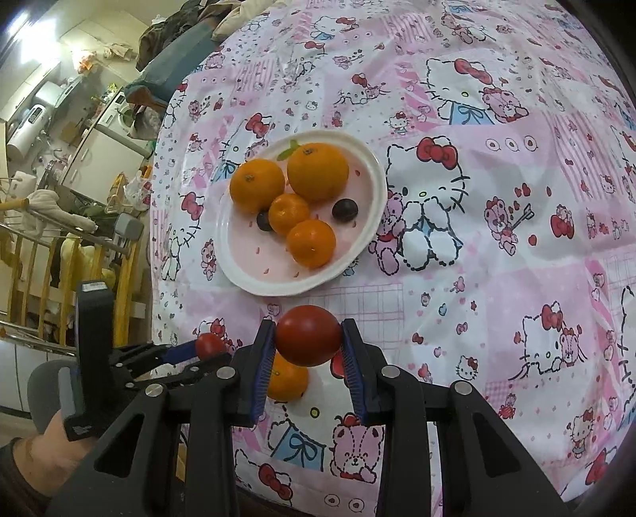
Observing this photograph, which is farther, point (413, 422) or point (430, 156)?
point (430, 156)

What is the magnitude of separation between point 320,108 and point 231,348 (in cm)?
31.7

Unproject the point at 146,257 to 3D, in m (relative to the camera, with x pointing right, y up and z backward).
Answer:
(-1.114, 0.050, -1.430)

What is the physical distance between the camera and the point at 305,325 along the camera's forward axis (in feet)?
0.351

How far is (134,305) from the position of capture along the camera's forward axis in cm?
122.9

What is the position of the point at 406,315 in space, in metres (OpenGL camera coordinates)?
(0.075, -0.039, -0.177)

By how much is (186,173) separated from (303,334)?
36.7cm

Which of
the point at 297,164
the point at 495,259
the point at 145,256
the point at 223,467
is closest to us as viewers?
the point at 223,467

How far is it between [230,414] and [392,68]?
0.395 metres

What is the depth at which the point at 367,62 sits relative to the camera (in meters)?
0.259

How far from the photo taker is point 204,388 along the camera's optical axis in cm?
6.6

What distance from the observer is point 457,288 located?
6.23 inches

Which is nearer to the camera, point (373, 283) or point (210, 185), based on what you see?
point (373, 283)

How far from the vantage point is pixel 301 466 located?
163 mm

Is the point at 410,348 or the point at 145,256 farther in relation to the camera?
the point at 145,256

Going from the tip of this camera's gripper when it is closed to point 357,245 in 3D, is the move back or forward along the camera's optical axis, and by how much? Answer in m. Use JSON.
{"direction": "forward", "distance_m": 0.067}

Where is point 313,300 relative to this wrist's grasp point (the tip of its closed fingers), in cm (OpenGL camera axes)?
(0.3, 0.5, -9.3)

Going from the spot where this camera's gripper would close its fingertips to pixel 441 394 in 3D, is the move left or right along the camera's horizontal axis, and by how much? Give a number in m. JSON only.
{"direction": "right", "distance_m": 0.044}

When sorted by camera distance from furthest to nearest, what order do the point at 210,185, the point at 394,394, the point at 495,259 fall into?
the point at 210,185 → the point at 495,259 → the point at 394,394

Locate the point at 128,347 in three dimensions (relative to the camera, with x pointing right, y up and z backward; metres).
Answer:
(-0.192, -0.088, -0.200)

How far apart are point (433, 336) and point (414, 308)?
2.8 cm

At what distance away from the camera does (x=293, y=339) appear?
0.106m

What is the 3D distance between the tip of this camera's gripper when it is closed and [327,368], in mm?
89

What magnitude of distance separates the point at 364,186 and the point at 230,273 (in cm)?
16.1

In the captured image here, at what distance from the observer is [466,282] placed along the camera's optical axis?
0.513ft

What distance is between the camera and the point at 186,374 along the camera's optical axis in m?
0.174

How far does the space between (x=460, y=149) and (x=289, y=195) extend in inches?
6.83
